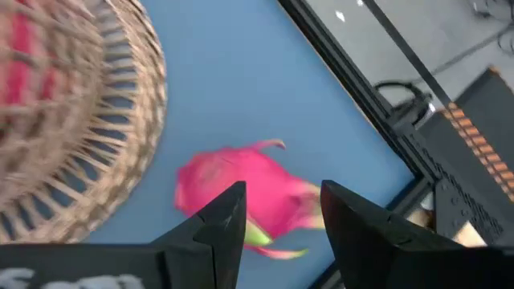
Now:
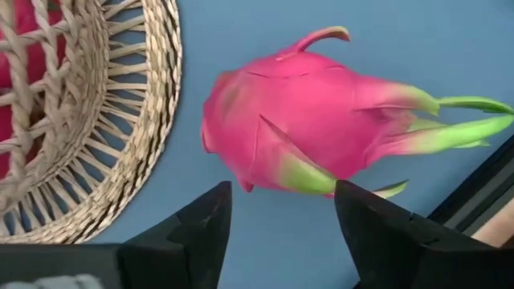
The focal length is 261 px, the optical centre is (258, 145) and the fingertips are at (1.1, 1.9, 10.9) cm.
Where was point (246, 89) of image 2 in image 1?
[220, 171]
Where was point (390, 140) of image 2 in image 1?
[301, 218]
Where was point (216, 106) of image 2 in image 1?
[195, 178]
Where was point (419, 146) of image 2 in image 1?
[316, 224]
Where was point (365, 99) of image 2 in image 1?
[293, 190]
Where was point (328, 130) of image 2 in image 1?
[270, 205]
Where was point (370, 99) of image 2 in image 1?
[296, 190]
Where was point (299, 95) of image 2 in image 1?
[256, 180]
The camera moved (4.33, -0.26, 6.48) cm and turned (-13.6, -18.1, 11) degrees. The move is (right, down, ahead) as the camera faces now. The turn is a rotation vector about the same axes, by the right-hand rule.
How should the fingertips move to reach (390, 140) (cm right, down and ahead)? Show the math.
Match in image 1: (301, 218)
Lens distortion: small
Corrected for the turn = (301, 218) rotated by (13.6, 18.1, -11) degrees = (399, 140)
Parallax in x = 399 - 390 = 9 px, too small to triangulate
Depth: about 13.7 cm
Right of the camera = (x - centre x) * depth / focal length = (390 - 258) * 13.7 / 261 = 6.9 cm
Down from the camera = (y - centre y) * depth / focal length = (140 - 145) * 13.7 / 261 = -0.3 cm
From the fingertips = (right, down, depth) - fingertips = (6.9, -0.3, 13.7) - (1.1, 1.9, 10.9) = (5.8, -2.2, 2.8) cm
Between the fingers? no
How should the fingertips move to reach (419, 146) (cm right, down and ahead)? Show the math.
Match in image 1: (316, 224)
Lens distortion: small
Corrected for the turn = (316, 224) rotated by (13.6, 18.1, -11) degrees = (418, 144)
Parallax in y = 144 - 146 = -2 px, too small to triangulate
Depth: about 14.2 cm
Right of the camera: about 8.9 cm
Down from the camera: about 0.0 cm
From the fingertips = (right, down, depth) - fingertips = (8.9, 0.0, 14.2) - (1.1, 1.9, 10.9) = (7.8, -1.9, 3.3) cm
Between the fingers? no
